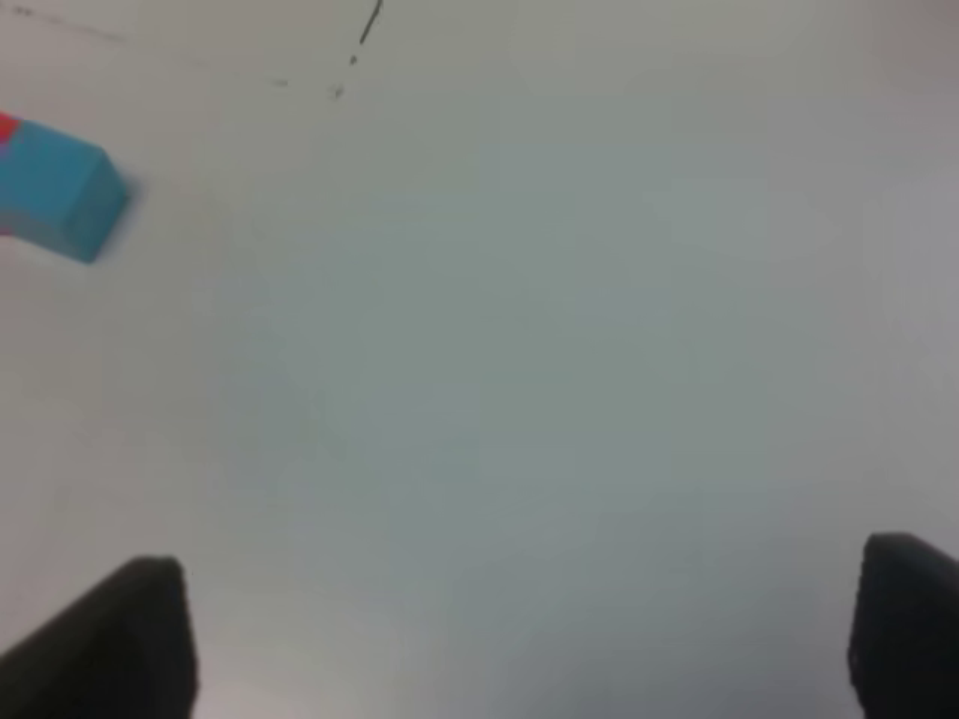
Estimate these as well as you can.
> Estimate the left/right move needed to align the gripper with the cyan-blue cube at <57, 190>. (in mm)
left by 175 millimetres
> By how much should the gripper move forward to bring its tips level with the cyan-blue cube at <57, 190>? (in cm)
approx. 29.7 centimetres
